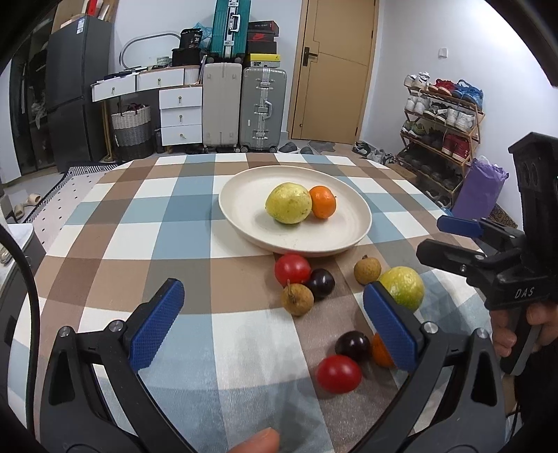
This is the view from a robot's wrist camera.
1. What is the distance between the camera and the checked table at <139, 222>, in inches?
9.3in
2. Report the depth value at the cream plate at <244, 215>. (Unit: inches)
10.5in
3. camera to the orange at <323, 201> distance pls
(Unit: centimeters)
25.6cm
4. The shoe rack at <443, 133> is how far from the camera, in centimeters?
114.6cm
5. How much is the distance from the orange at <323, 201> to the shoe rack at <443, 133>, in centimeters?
163.9cm
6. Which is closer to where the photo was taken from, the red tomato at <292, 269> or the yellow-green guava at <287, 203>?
the red tomato
